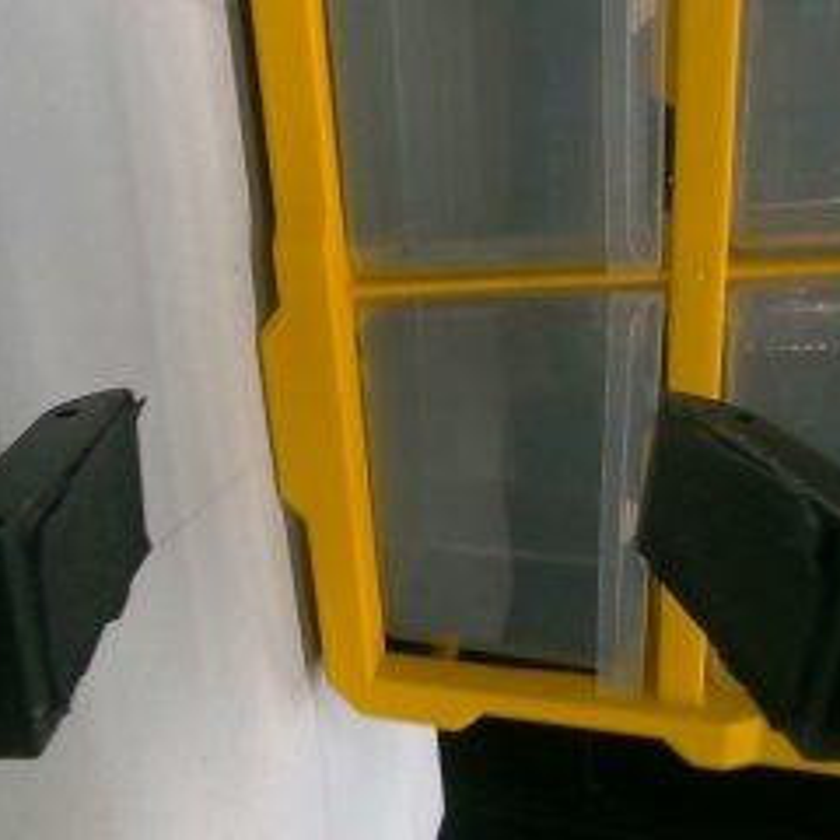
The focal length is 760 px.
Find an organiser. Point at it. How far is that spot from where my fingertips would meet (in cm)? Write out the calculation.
Where the fingertips would meet: pixel (391, 464), depth ≈ 11.2 cm
Organiser: pixel (498, 106), depth ≈ 18.6 cm
Ahead = object depth - fingertip depth = 18.6 - 11.2 = 7.4 cm
Right of the fingertips ≈ 3.2 cm
Down from the fingertips ≈ -8.3 cm
Straight-line distance = √(ahead² + right² + down²) = √(7.4² + 3.2² + (-8.3)²) = 11.6 cm
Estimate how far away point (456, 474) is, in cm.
22.1
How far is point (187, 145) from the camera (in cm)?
18.1
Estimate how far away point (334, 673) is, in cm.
24.3
